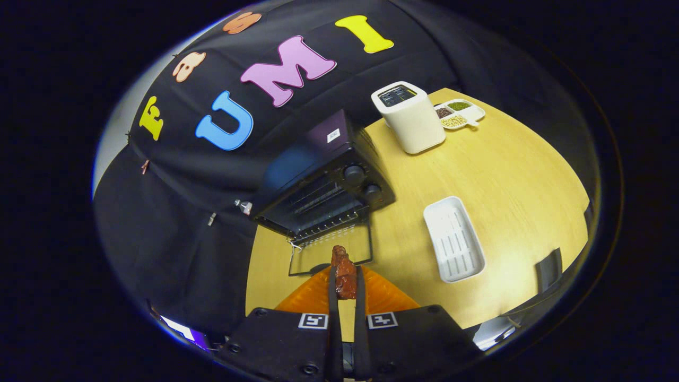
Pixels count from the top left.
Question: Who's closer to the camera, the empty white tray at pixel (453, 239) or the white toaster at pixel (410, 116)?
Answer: The empty white tray.

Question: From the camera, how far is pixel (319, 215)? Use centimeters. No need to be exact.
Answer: Around 48 centimeters.

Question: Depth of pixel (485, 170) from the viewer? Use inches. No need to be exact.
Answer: Around 10 inches.

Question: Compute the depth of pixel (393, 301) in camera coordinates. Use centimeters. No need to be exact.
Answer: Around 8 centimeters.

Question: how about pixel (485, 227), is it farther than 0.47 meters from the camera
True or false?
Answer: False.

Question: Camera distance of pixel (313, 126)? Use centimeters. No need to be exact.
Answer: Around 73 centimeters.

